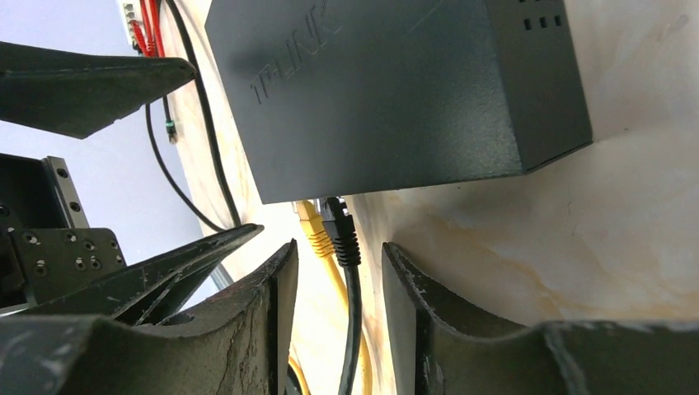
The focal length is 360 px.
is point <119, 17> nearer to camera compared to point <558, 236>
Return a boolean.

false

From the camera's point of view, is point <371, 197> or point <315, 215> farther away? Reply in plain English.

I think point <315, 215>.

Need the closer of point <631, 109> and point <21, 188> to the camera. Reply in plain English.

Point <631, 109> is closer.

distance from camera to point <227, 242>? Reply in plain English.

That's 0.160 meters.

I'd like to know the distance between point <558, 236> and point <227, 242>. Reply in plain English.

Roughly 0.129 meters in a straight line.

